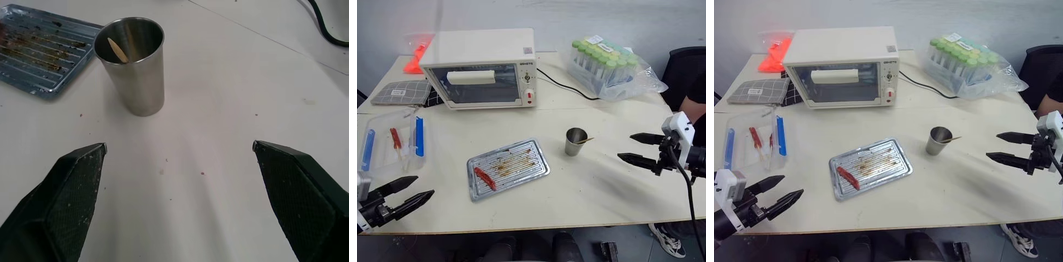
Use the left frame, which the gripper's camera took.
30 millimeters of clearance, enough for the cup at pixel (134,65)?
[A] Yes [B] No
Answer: B
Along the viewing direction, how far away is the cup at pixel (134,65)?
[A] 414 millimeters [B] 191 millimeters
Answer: B
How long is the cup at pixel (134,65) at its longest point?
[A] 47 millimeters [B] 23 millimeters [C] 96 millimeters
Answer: C
